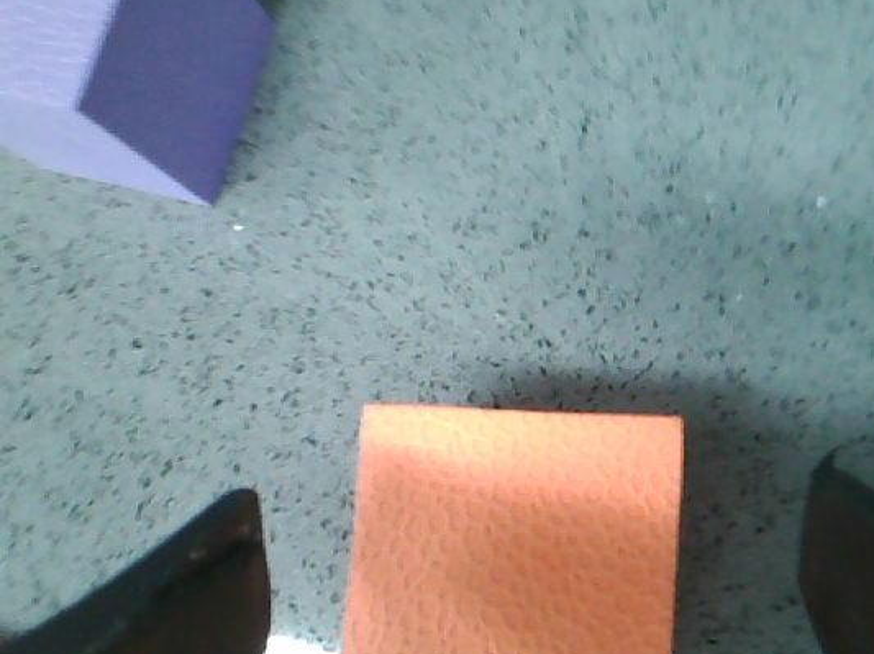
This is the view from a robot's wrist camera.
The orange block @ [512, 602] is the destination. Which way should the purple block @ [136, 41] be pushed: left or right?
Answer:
right
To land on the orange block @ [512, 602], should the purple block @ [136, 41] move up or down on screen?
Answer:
down
